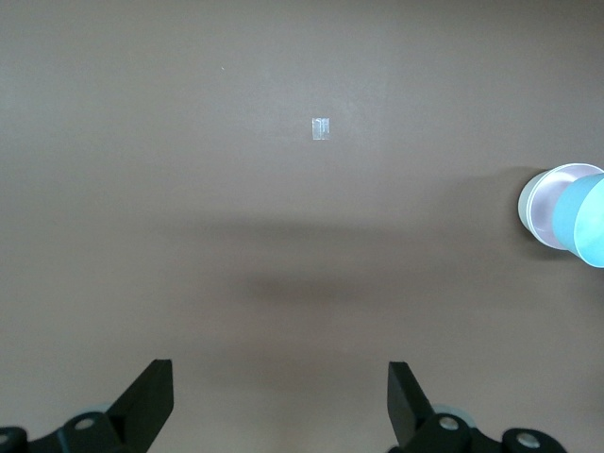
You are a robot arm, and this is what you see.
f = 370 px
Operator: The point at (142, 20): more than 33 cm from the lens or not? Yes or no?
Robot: yes
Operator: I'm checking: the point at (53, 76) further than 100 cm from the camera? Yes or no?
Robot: no
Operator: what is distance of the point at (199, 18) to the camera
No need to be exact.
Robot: 49 cm
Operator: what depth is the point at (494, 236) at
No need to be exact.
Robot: 55 cm
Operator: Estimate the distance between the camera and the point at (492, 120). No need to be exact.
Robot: 52 cm
